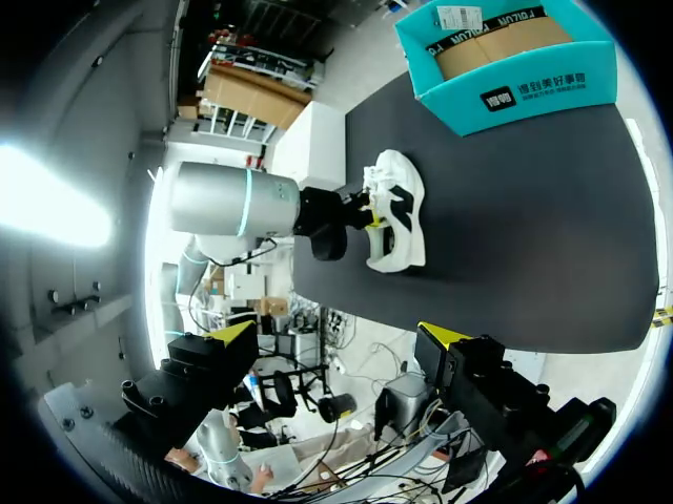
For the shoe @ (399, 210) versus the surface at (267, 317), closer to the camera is the shoe @ (399, 210).
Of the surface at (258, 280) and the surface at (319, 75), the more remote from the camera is the surface at (258, 280).
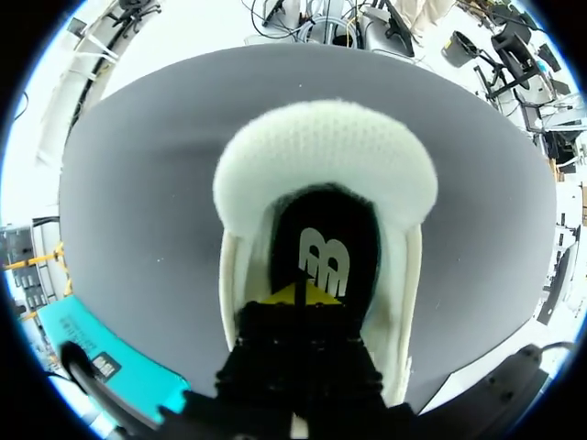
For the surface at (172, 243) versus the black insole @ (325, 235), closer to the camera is the black insole @ (325, 235).
